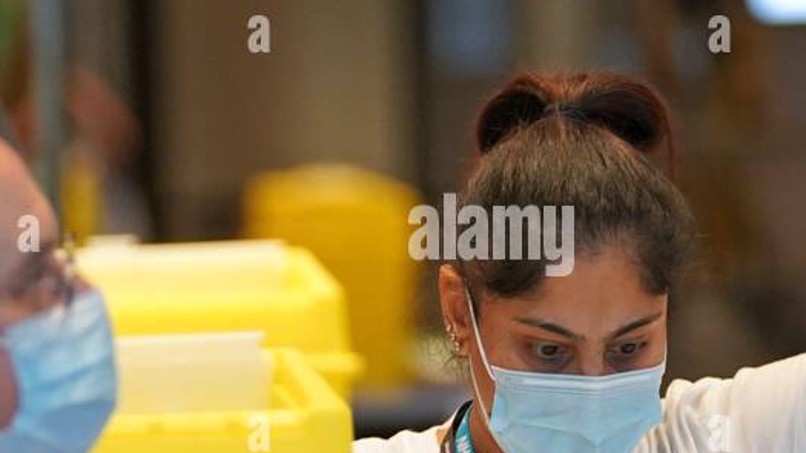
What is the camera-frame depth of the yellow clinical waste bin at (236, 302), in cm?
314.5
